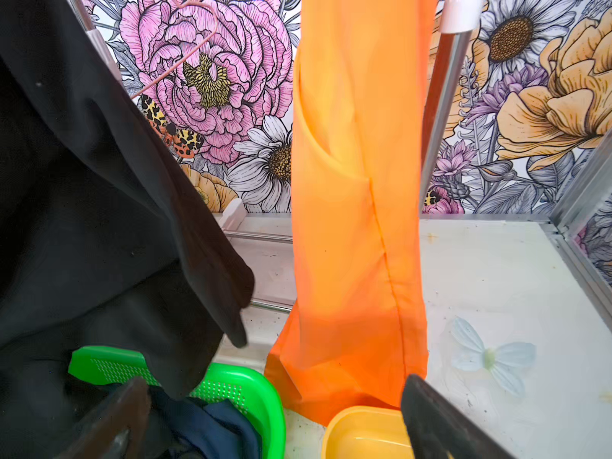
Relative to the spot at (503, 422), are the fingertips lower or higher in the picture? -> higher
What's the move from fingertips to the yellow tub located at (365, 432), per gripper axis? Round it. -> 11 cm to the right, 25 cm down, 12 cm forward
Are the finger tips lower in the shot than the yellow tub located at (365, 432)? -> no
